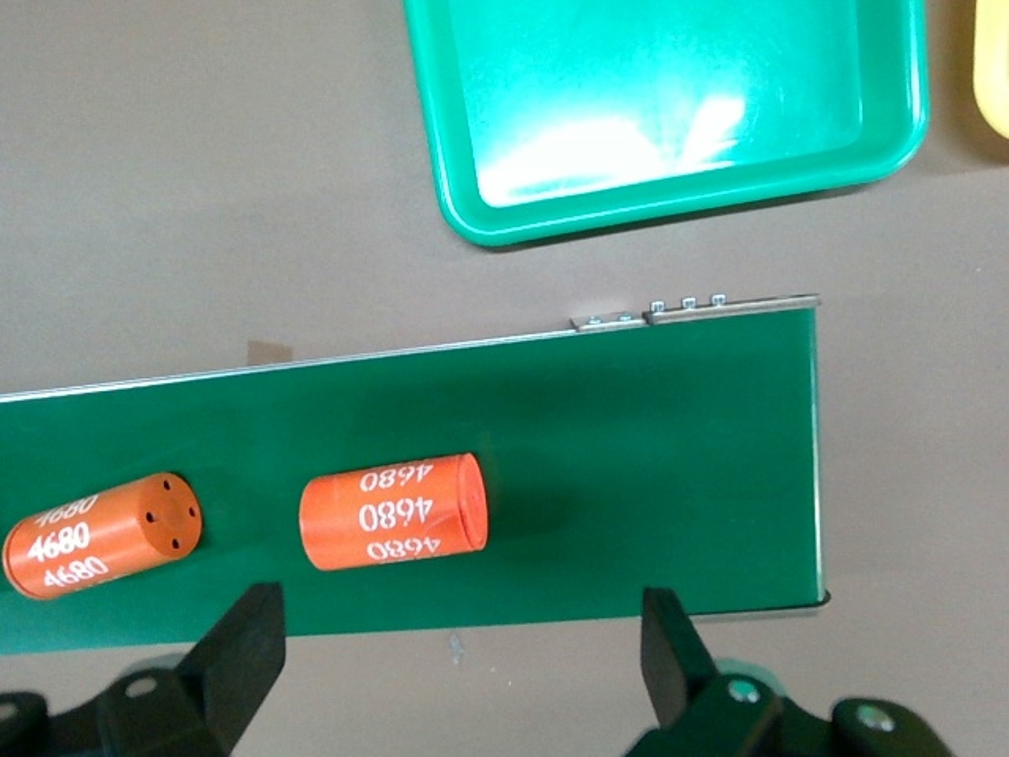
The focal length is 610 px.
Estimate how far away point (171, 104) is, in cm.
35.9
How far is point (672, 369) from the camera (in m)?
0.290
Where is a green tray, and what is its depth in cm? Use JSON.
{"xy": [678, 196], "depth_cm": 32.3}
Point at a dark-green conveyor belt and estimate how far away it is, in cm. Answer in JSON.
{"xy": [662, 458], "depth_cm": 29.9}
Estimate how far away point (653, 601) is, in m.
0.138
